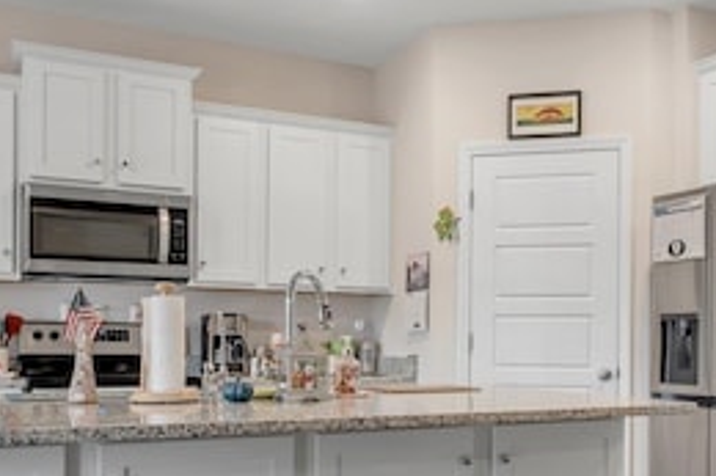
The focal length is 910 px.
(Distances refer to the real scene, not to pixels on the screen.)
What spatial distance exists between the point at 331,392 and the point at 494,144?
234 centimetres

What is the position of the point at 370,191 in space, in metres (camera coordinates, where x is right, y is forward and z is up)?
(0.10, 5.54, 0.26)

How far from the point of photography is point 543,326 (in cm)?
472

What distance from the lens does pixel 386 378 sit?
528 centimetres

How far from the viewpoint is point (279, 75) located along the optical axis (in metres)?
5.80

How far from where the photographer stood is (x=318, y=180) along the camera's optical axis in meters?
5.43

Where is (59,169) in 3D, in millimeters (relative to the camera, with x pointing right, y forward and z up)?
(-1409, 4813, 307)

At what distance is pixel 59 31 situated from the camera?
5305mm

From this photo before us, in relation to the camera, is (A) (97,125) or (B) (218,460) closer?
(B) (218,460)

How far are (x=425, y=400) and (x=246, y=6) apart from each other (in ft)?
9.62

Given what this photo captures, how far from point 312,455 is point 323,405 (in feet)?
0.80

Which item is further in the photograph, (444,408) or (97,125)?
(97,125)

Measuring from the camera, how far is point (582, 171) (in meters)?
4.75

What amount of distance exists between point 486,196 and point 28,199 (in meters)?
2.25

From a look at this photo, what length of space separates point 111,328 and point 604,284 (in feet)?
8.56

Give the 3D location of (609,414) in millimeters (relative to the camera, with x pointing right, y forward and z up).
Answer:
(739, 2551, -516)

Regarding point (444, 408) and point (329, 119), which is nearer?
point (444, 408)

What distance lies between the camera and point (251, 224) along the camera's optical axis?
5.28 meters

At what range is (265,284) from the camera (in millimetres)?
5282

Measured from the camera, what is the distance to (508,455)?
8.70 feet

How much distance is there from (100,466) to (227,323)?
125 inches
